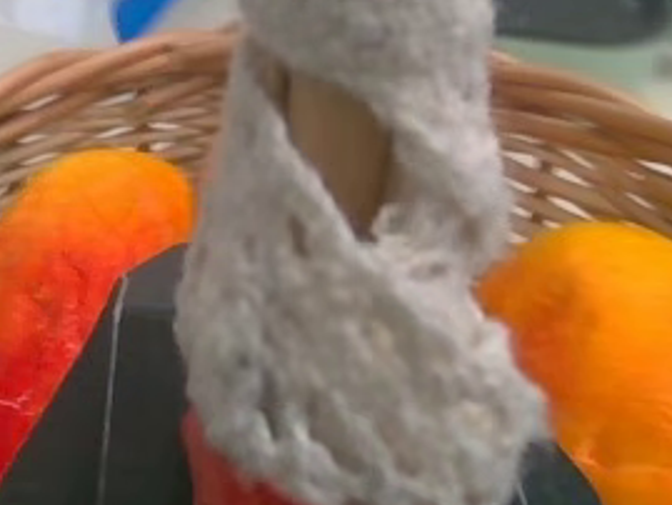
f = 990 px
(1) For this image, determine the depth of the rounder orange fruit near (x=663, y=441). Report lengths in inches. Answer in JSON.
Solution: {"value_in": 5.9}
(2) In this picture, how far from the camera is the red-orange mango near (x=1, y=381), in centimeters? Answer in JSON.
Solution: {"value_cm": 14.3}
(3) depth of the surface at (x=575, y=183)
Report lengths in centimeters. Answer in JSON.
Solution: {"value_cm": 22.6}
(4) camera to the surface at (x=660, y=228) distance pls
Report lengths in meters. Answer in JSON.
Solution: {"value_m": 0.209}
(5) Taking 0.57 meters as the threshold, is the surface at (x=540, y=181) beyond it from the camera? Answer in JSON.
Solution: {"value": false}
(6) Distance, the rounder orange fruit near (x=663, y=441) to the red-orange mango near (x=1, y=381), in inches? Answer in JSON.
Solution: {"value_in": 3.8}
